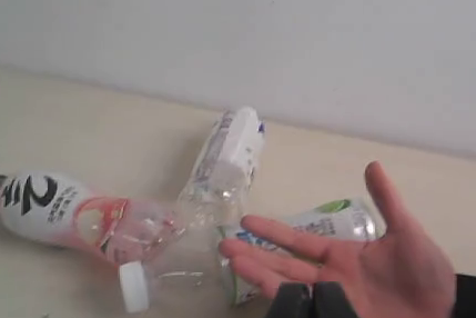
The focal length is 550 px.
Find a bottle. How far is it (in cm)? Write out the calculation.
Position in the image: (49, 208)
Edges: (66, 246), (84, 186)
Apparent size = sqrt((84 - 66)^2 + (246 - 186)^2) = 63 px
Actual size ≈ 5.4 cm
Distance from the camera = focal length * actual size / apparent size = 550 * 5.4 / 63 = 47.1 cm
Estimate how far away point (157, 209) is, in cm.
48.3
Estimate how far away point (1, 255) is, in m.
0.507
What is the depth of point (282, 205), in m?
0.598
